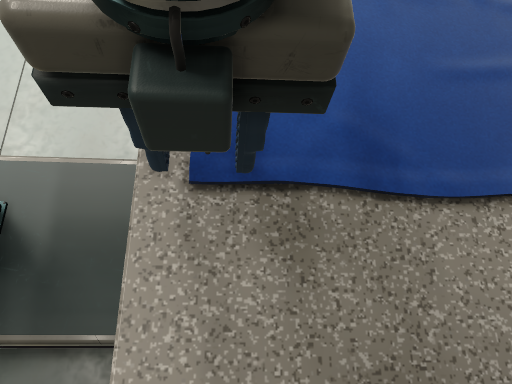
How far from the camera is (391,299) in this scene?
252 mm

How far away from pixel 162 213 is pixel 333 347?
134mm

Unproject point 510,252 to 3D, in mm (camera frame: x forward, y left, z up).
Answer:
(270, -170, -40)

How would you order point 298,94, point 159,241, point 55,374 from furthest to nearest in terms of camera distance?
point 55,374 > point 159,241 > point 298,94

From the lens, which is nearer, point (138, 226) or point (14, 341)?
point (138, 226)

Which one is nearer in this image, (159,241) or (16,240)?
(159,241)

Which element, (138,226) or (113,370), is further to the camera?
(138,226)

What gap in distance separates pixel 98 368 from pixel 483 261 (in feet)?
3.393

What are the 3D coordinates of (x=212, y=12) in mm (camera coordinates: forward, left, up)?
(112, 12, 49)

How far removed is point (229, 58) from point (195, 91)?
1.7 cm

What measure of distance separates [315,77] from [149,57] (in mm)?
58

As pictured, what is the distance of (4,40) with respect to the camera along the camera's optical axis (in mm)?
1414

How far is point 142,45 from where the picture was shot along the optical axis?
127 mm

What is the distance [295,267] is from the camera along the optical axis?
0.255 metres

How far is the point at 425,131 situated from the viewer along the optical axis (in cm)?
29.8

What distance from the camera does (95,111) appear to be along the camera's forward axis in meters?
1.332

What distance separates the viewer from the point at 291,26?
126 millimetres

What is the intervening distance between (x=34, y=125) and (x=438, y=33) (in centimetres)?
128.9

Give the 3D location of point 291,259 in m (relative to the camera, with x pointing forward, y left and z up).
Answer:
(0.257, -0.023, -0.043)

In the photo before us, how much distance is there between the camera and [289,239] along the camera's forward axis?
26.2cm

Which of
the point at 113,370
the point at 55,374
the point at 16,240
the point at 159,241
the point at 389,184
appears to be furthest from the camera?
the point at 55,374

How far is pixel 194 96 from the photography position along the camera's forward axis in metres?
0.122

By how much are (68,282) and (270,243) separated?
0.759 metres
